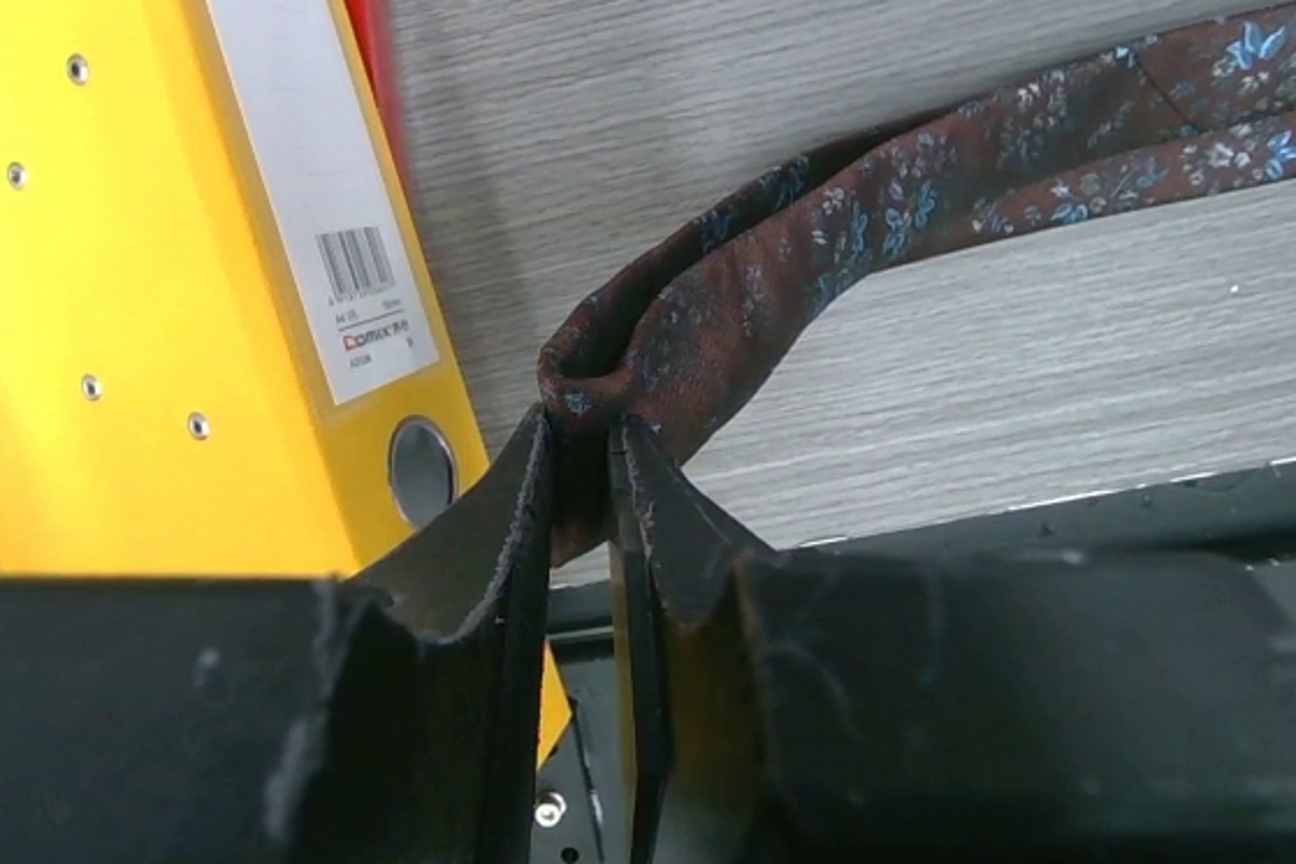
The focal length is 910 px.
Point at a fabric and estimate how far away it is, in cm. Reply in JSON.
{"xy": [1225, 105], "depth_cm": 26.0}
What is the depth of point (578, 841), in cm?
31.0
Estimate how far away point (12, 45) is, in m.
0.203
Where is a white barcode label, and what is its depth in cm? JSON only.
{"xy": [355, 260], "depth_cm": 22.1}
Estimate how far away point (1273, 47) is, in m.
0.255
